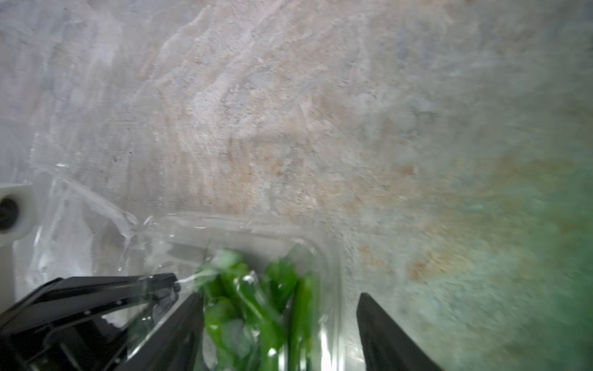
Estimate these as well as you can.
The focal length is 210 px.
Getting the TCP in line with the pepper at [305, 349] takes 0 inches right and 2 inches down.
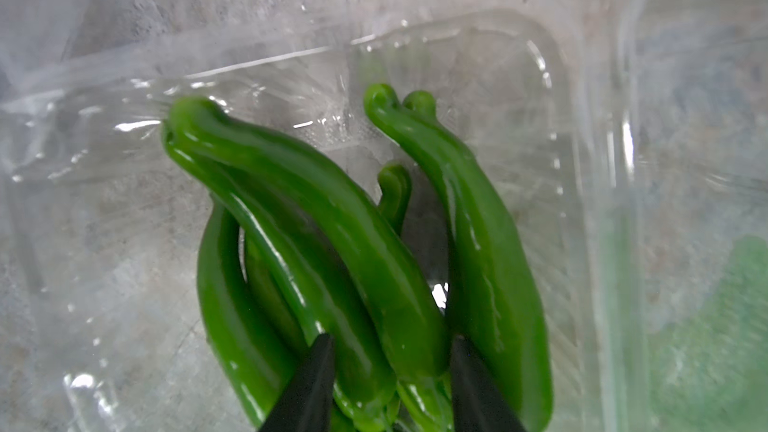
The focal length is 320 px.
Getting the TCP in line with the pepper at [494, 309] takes 1 inch right and 1 inch up.
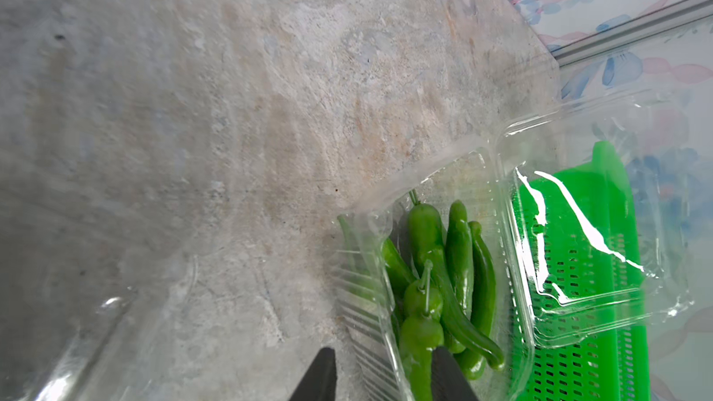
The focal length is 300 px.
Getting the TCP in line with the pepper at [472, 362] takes 2 inches right and 3 inches down.
